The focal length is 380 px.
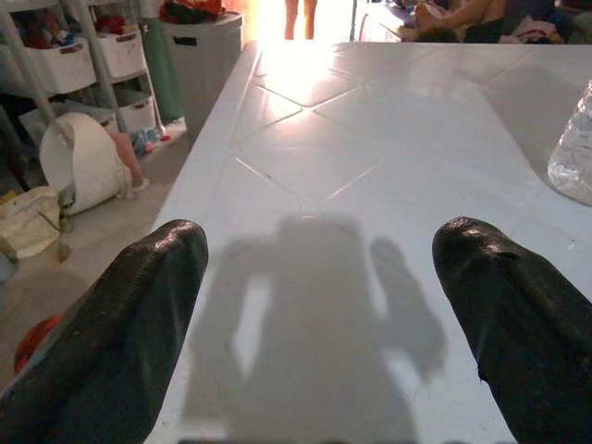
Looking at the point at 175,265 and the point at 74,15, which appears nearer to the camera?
the point at 175,265

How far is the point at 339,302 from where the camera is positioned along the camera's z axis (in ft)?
0.589

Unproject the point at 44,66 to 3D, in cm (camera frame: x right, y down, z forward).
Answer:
(-74.3, -46.0, 110.0)

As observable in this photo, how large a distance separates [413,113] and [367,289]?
0.235 m

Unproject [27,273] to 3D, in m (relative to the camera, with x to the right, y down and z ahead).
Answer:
(-0.685, 0.131, 0.949)

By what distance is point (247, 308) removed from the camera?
0.576ft

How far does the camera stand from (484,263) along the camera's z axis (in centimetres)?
7.9

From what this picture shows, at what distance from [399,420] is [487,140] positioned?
258 millimetres

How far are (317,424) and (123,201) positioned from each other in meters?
1.165

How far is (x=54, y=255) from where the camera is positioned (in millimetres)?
993

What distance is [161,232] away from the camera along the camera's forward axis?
91 mm

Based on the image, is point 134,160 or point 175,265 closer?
point 175,265

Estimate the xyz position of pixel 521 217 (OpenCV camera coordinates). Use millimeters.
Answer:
(139, -3, 231)

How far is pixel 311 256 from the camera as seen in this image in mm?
204

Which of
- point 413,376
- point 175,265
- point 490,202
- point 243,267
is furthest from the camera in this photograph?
point 490,202

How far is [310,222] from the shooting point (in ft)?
0.744

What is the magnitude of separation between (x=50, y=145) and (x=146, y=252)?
4.207 ft

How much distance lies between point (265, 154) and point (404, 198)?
11.2cm

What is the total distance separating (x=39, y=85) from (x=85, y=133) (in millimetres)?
269

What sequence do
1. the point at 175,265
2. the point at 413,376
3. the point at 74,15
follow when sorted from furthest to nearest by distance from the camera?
the point at 74,15
the point at 413,376
the point at 175,265

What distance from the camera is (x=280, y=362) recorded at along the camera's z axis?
0.155m

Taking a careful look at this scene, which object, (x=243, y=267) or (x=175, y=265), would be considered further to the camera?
(x=243, y=267)

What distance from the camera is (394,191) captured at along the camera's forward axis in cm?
25.2
